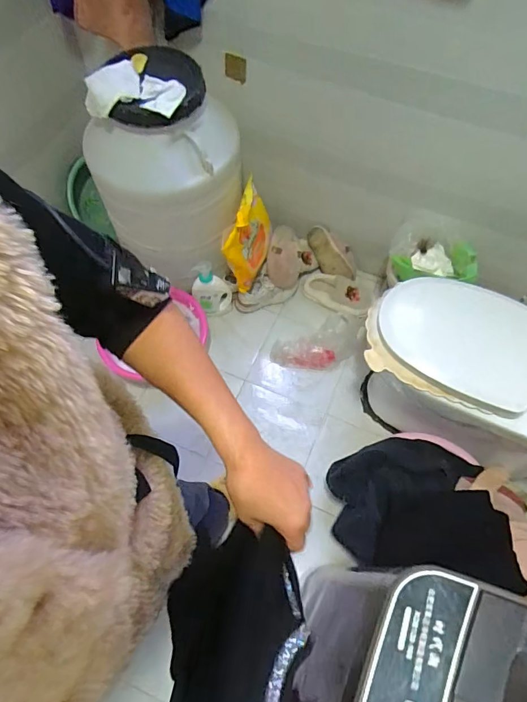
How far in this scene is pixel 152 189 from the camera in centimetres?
122.6

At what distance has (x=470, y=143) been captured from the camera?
1153mm

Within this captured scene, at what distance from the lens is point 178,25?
3.737 ft

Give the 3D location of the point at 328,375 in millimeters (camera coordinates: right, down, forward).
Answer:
(231, 85, 1530)

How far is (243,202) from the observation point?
1346 mm

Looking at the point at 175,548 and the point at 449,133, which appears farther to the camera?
the point at 449,133

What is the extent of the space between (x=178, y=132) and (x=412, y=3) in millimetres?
602

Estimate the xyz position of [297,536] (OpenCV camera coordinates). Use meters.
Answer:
(0.034, 0.187, 0.435)

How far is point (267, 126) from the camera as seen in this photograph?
1.405 metres

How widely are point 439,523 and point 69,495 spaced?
3.433 feet

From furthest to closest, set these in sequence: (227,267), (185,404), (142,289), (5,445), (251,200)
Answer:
1. (227,267)
2. (251,200)
3. (185,404)
4. (142,289)
5. (5,445)

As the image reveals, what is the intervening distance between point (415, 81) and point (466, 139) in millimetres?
202

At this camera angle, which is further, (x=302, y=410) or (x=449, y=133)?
(x=302, y=410)

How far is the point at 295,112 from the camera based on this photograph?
1.326 m

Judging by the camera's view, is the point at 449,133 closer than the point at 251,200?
Yes

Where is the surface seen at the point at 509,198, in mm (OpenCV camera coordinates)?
(679, -423, 1197)

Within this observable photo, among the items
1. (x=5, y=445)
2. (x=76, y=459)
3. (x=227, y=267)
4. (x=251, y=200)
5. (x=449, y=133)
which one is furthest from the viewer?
(x=227, y=267)

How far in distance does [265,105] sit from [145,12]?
1.310 ft

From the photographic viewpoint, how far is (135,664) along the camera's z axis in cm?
108.0

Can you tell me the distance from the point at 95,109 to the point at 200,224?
382 mm

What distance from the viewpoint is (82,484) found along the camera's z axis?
0.265 metres

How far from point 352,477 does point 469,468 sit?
1.075 ft

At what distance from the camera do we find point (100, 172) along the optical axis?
4.060 feet
